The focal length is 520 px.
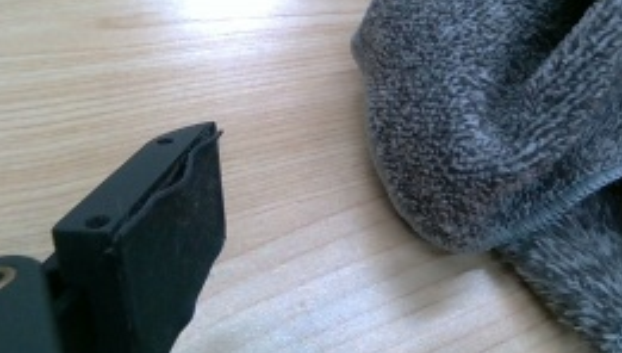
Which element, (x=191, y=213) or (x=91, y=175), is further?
(x=91, y=175)

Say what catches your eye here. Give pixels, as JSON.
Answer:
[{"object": "towel", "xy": [546, 60]}]

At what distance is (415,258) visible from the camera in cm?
15.2

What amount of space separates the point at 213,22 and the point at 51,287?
5.78 inches

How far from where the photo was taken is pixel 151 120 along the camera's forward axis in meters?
0.171

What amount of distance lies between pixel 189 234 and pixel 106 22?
135 millimetres

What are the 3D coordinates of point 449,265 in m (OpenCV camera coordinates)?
(0.041, 0.027, 0.152)

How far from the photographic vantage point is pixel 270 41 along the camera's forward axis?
19.9 centimetres

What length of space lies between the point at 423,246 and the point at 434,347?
3.0 cm

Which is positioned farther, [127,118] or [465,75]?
[127,118]

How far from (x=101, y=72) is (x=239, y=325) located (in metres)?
0.099

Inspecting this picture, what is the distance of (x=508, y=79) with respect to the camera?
135 mm

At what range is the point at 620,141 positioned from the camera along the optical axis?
151 mm

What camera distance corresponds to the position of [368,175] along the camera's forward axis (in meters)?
0.168

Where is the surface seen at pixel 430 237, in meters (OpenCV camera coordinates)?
(0.034, 0.017, 0.144)

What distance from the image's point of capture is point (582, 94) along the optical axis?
11.3 centimetres

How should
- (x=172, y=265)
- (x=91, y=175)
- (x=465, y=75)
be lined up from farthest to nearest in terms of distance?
(x=91, y=175) → (x=465, y=75) → (x=172, y=265)

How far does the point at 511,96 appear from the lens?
13.2 centimetres
